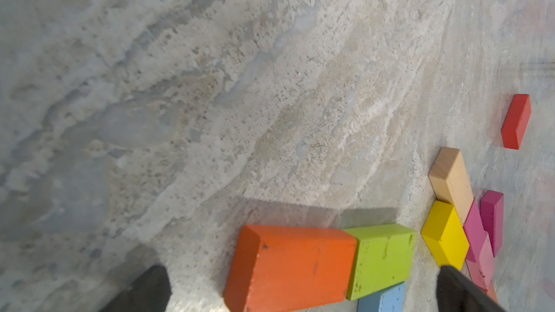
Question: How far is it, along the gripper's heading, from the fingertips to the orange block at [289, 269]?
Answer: Approx. 1.3cm

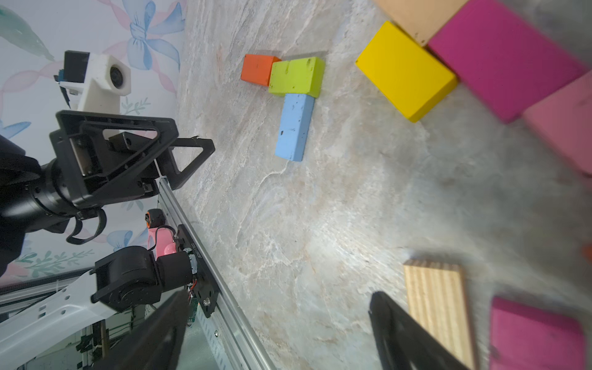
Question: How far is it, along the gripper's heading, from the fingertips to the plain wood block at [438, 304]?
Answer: Approx. 2.0cm

